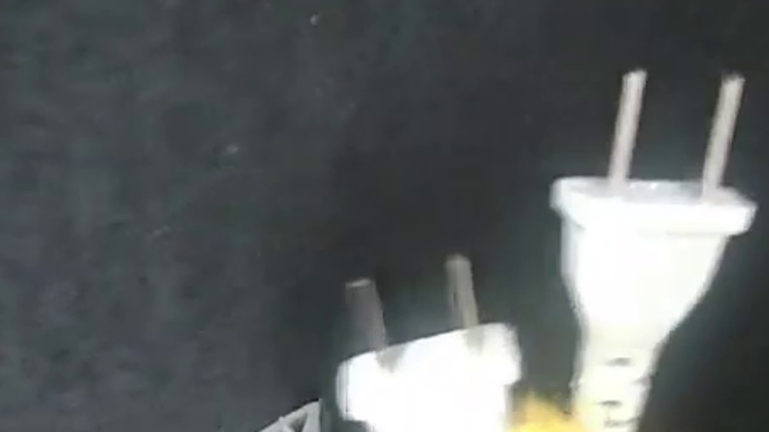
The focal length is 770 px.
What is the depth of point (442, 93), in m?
0.106
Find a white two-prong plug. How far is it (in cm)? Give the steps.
Position in the image: (429, 397)
Opposite edges: (340, 402), (508, 419)
Apparent size = √((508 − 340)² + (419 − 402)²) = 169 px
True size ≈ 2.5 cm
Depth = focal length × true size / apparent size = 770 × 2.5 / 169 = 11.4 cm
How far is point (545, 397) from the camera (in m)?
0.116
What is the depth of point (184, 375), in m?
0.118
